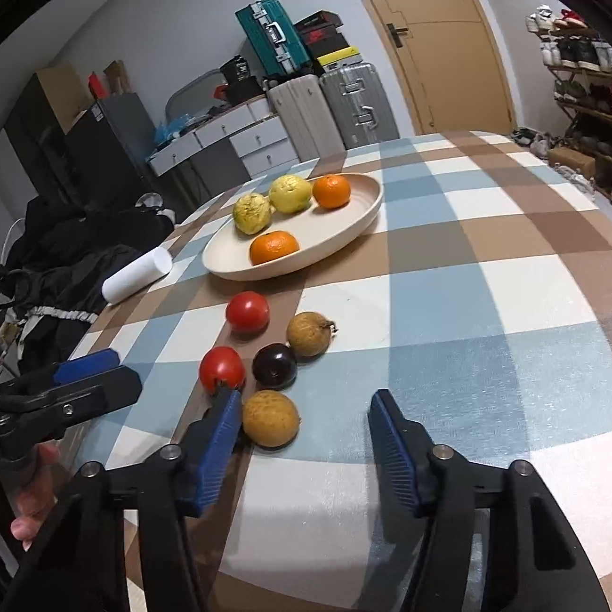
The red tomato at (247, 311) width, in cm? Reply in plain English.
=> The red tomato at (247, 311) measures 3.2 centimetres across.
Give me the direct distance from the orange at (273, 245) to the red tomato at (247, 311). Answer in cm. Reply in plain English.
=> The segment joining the orange at (273, 245) and the red tomato at (247, 311) has a length of 6.5 centimetres.
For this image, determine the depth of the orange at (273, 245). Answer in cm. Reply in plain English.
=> In this image, the depth of the orange at (273, 245) is roughly 23.1 centimetres.
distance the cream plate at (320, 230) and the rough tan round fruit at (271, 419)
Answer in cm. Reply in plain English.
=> A string stretched from the cream plate at (320, 230) to the rough tan round fruit at (271, 419) would measure 21.8 centimetres.
